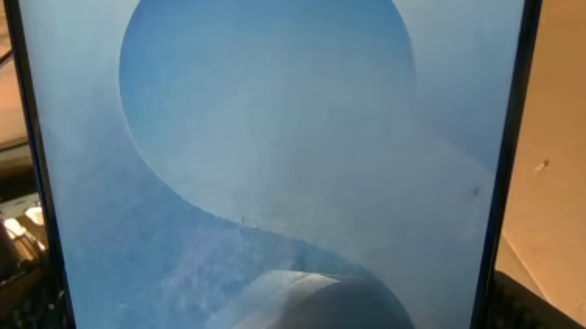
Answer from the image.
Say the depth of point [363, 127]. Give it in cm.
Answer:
Around 7.7 cm.
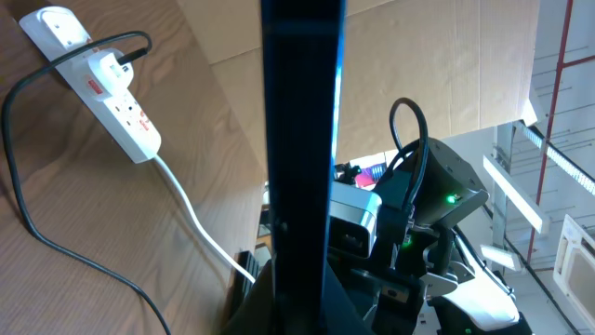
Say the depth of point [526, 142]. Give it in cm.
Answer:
Around 330.7 cm.
